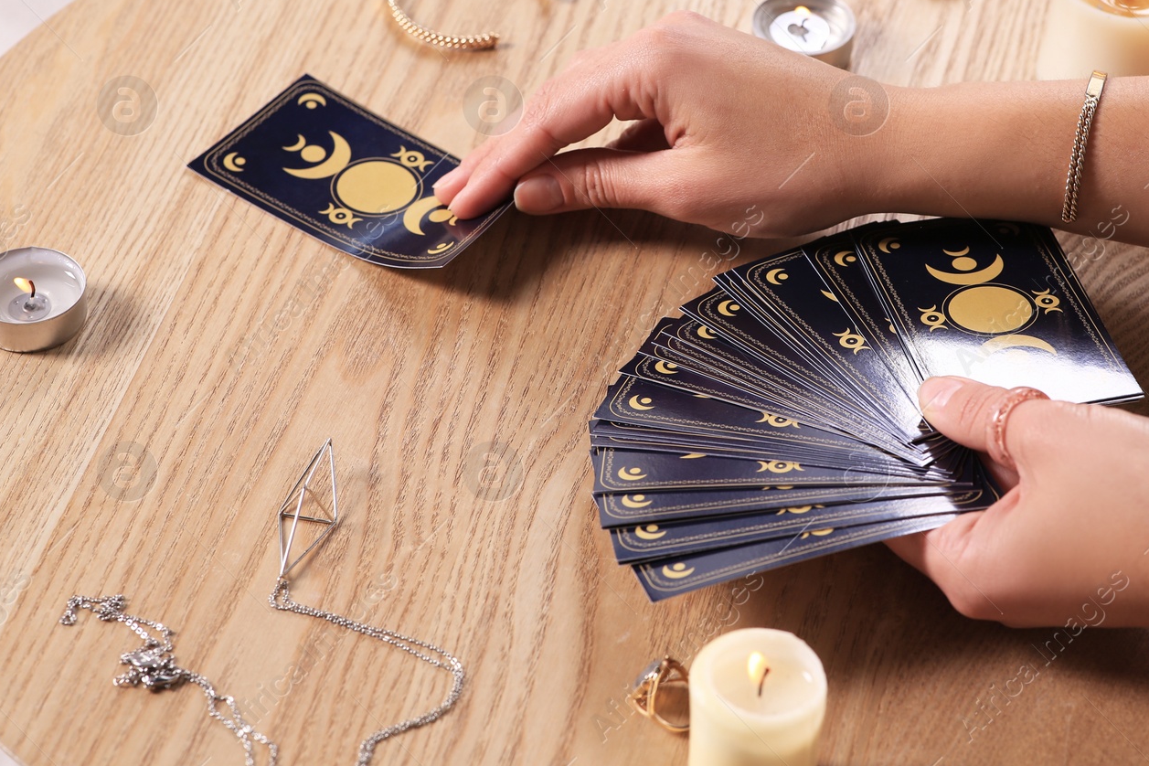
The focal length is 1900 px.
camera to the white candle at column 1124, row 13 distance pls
0.691 metres
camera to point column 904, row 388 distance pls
0.605 metres
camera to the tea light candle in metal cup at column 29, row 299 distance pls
0.637 metres
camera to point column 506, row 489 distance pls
0.601 metres
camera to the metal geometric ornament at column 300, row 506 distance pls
0.593 metres
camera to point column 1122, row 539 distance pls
0.549 metres
